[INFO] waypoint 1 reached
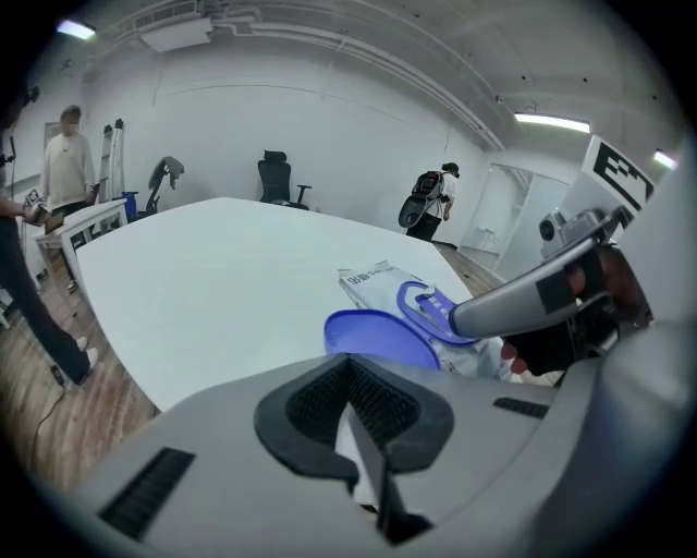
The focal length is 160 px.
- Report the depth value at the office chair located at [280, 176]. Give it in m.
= 1.96
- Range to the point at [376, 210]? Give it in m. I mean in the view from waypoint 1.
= 2.86
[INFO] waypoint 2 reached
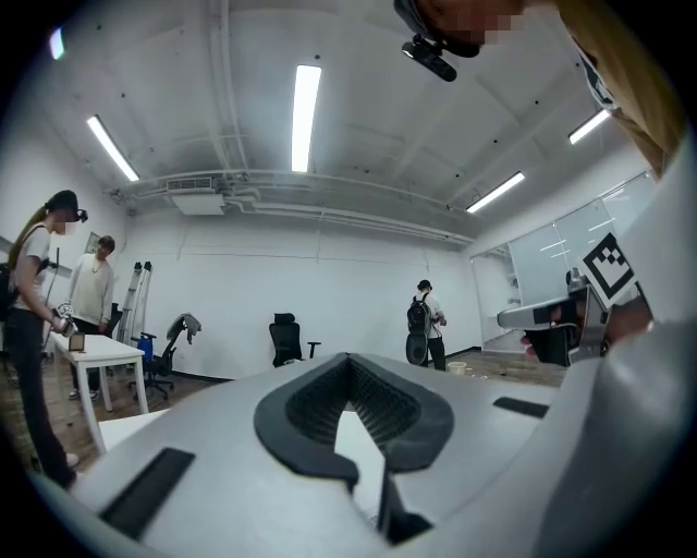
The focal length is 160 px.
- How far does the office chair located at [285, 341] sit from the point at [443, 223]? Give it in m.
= 4.38
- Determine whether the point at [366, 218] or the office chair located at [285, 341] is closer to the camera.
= office chair located at [285, 341]
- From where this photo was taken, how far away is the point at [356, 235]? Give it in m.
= 3.17
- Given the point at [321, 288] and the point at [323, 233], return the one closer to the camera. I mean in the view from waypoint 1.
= point at [321, 288]
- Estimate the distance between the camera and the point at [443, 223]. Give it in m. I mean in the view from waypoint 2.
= 3.78
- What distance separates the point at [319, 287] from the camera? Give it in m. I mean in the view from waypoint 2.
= 2.72
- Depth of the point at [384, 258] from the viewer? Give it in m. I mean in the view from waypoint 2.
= 3.21
